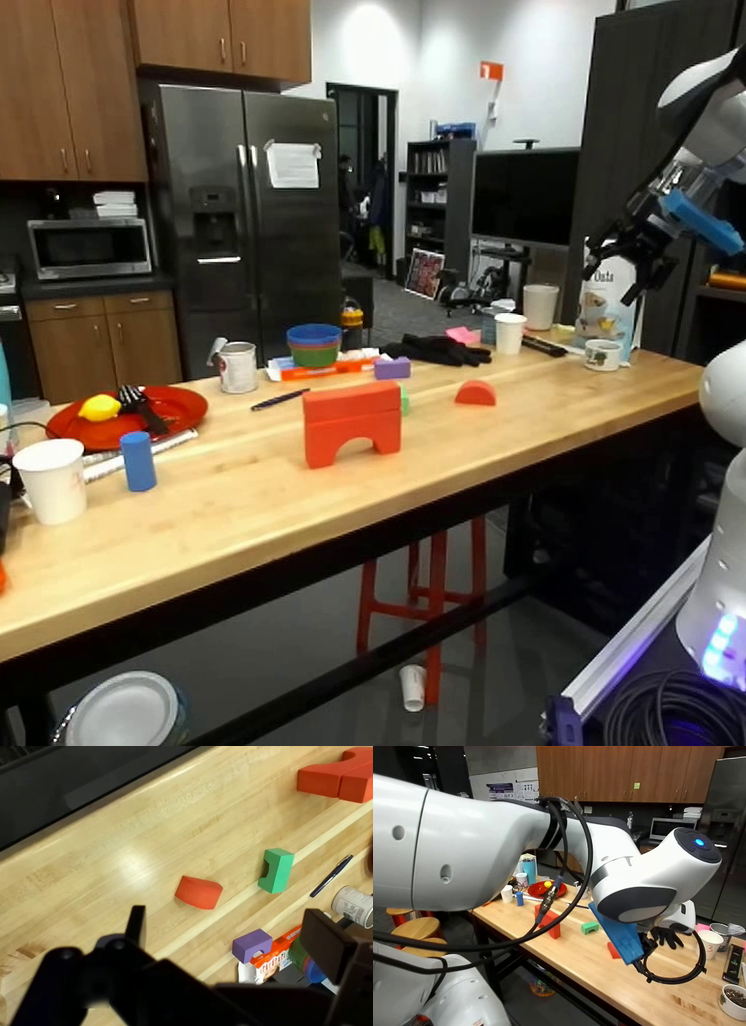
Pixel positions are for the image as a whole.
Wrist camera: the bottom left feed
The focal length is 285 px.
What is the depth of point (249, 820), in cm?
47.2
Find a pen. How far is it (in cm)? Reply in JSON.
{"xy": [332, 877], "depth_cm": 67.7}
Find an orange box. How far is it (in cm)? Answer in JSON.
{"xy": [279, 944], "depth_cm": 66.6}
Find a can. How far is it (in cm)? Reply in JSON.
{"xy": [352, 903], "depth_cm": 70.7}
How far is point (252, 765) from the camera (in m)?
0.427
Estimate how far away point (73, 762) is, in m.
1.189
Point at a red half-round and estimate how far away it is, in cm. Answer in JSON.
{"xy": [199, 892], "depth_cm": 43.6}
